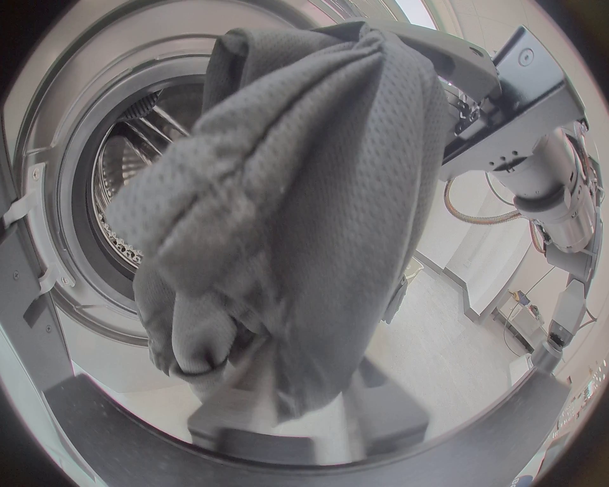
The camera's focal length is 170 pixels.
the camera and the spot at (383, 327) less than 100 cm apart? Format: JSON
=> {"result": true}
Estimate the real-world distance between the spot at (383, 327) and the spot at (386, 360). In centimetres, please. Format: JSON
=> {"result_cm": 20.1}
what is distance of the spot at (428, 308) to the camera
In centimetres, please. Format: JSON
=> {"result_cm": 105.3}
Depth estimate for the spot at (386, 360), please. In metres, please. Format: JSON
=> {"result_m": 0.574}
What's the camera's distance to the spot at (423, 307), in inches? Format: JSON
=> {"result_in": 41.3}
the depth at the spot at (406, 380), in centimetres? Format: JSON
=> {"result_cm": 49.8}
